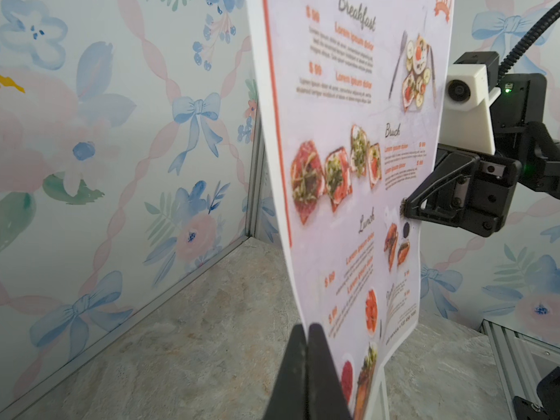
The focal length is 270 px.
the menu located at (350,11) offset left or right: 1.7 centimetres to the right
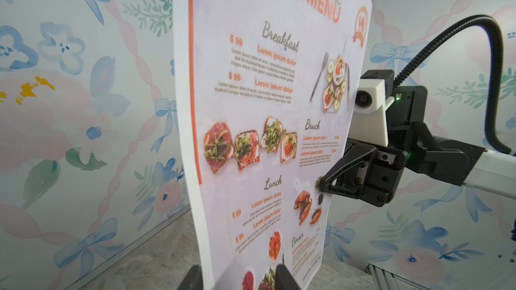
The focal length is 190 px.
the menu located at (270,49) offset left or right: 1.8 centimetres to the right
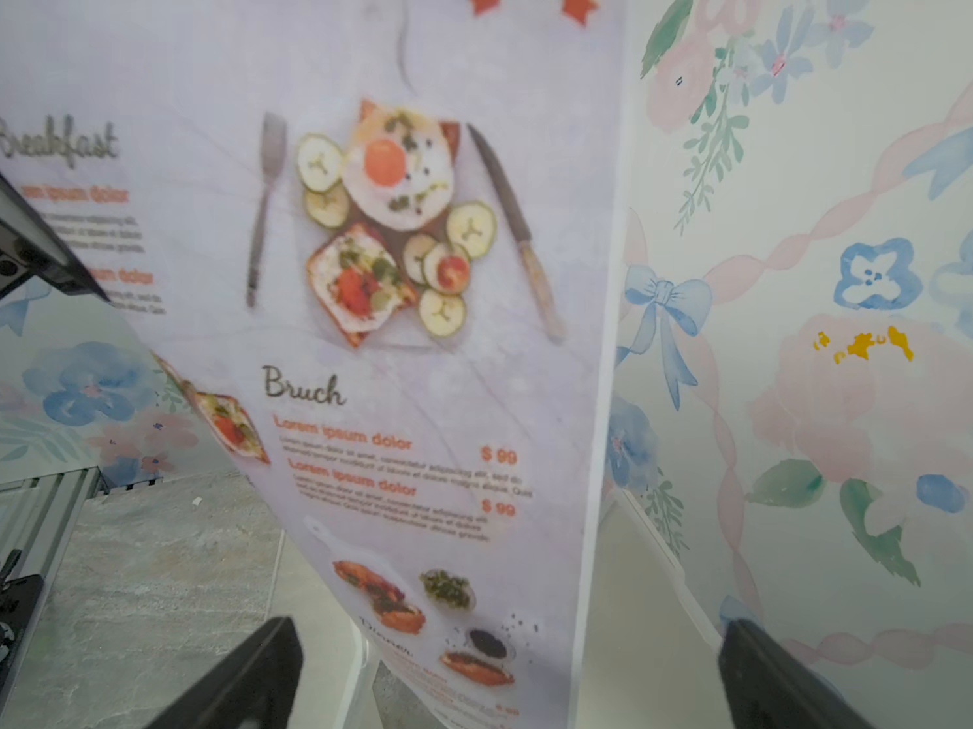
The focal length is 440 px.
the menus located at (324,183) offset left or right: 4.3 centimetres to the left
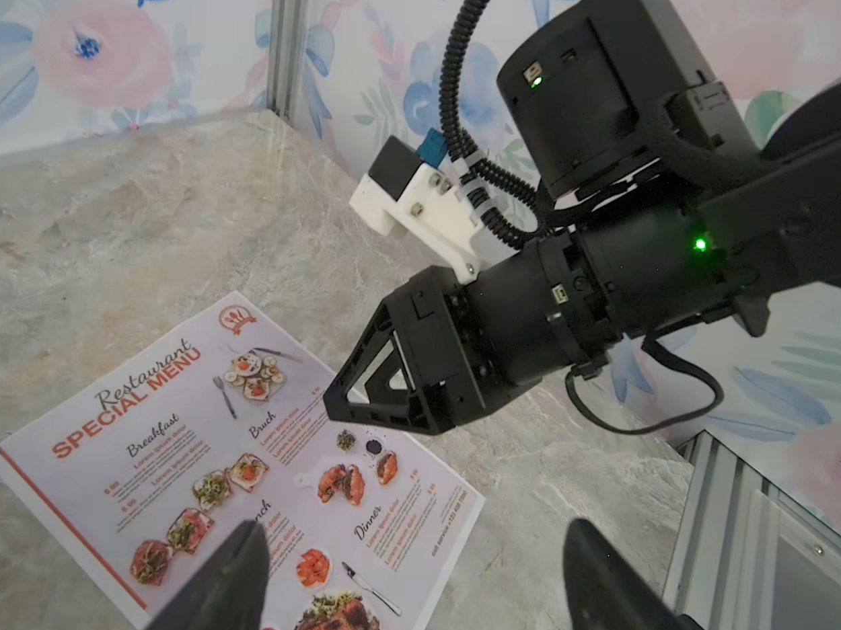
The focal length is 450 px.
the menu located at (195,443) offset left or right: 17.2 centimetres to the left
